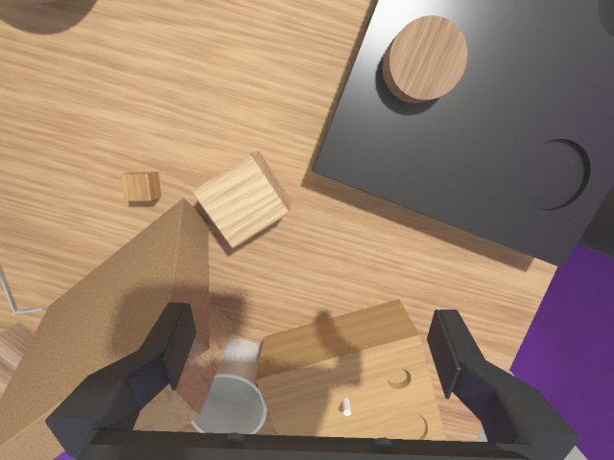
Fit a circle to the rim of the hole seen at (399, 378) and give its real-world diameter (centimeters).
1.6 cm

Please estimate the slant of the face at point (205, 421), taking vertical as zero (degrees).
0°

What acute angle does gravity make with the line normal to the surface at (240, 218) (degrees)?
0°

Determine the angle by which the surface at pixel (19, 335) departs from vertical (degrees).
0°

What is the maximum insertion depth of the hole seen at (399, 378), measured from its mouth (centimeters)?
0.6 cm

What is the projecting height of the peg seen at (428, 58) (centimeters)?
1.9 cm

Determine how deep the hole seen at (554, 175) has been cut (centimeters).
0.5 cm

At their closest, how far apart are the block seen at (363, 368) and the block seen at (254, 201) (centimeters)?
9.0 cm

